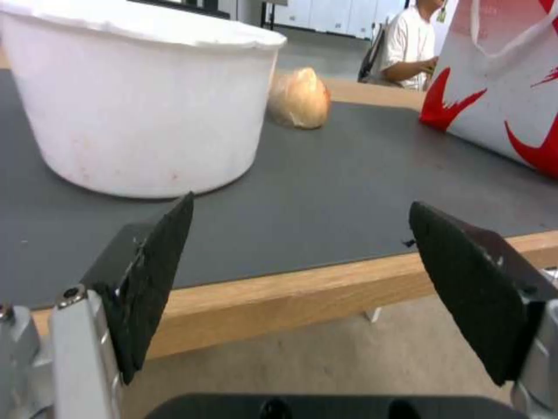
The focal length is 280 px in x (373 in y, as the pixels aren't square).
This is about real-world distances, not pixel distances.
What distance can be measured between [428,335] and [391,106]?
919 millimetres

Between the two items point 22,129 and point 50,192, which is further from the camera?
point 22,129

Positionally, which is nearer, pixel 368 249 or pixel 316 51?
pixel 368 249

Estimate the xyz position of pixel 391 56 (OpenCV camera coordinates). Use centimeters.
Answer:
(82.8, -84.3, 205.1)

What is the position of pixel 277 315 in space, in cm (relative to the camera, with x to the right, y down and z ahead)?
(0.0, 4.8, 17.3)

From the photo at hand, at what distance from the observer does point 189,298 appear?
157 mm

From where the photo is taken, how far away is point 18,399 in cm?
7.0

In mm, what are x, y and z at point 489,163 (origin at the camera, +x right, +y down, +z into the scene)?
(323, -53, 426)

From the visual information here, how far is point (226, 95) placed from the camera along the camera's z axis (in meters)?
0.198

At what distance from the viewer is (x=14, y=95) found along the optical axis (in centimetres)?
31.8

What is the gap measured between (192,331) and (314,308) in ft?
0.249

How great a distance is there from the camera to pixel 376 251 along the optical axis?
21.3 centimetres

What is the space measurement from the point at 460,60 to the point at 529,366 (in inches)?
20.89

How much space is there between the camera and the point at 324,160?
328 mm

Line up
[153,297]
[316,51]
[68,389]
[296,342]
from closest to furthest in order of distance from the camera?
[68,389] → [153,297] → [296,342] → [316,51]

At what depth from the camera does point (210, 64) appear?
178 mm

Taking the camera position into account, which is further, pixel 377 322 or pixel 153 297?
pixel 377 322

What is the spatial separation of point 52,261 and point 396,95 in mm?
835

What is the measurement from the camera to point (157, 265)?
0.095m

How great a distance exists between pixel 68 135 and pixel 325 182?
212 millimetres

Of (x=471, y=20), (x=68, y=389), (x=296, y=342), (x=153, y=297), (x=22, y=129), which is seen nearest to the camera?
(x=68, y=389)

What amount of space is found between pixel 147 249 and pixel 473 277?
0.103m

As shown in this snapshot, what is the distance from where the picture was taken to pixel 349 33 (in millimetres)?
3056
